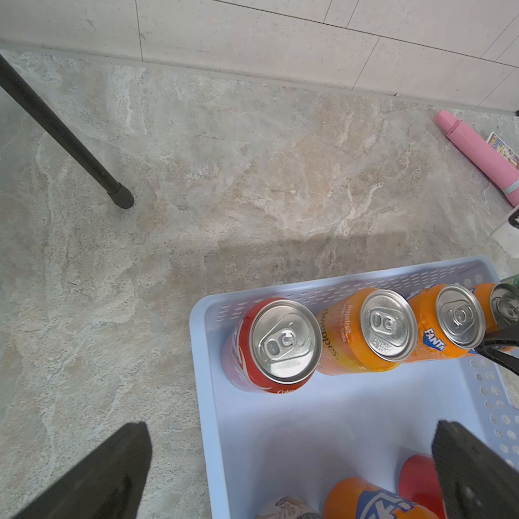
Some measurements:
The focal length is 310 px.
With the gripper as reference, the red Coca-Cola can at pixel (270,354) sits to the left.
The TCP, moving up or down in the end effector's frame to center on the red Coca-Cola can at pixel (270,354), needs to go 5.8cm down.
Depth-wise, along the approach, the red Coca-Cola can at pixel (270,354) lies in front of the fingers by 9.3cm.
